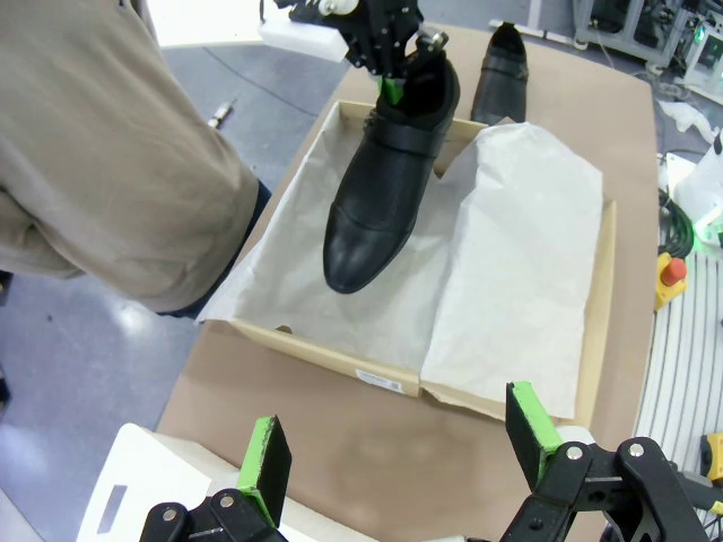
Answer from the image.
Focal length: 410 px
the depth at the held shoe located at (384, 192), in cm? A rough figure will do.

37

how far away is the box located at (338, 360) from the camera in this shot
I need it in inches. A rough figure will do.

16

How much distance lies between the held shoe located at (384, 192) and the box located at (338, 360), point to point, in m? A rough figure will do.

0.17

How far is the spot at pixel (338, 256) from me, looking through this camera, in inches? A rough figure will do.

15

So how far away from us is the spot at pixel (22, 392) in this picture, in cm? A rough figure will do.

158

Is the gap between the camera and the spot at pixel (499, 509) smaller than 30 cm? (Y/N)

N

